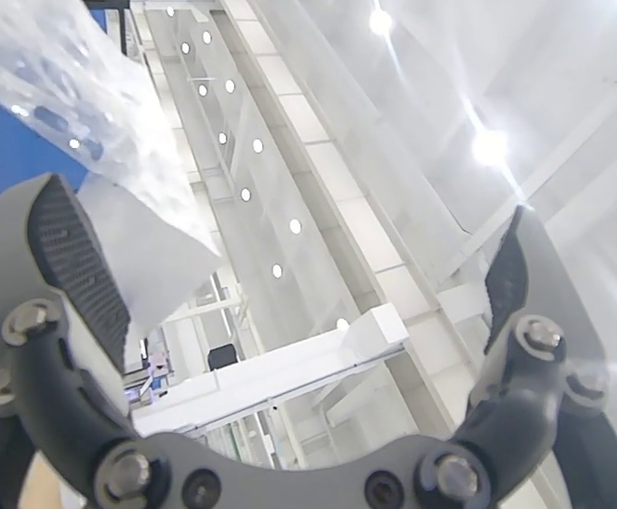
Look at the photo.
Question: Tell me which of the spot at (470, 161) and the spot at (507, 60) sits nearer to the lens.
Answer: The spot at (507, 60)

Question: quick q: the spot at (322, 2) under 300cm from the cam? True or false?
Answer: False

Question: Can you tell how far the spot at (31, 386) is from the camera in centimeters?
Answer: About 7cm

Question: How far does the spot at (31, 386) sit from the spot at (470, 161) in centimeters?
Answer: About 524cm

Question: Could you estimate how far the spot at (326, 64) is from the camera in centimeters?
Answer: About 608cm

Question: Estimate the distance that separates the spot at (507, 60) and the spot at (328, 373). (in centimeters)
Answer: About 425cm

Question: Could you estimate how far the spot at (328, 373) is from the camera in centimeters?
Answer: About 591cm

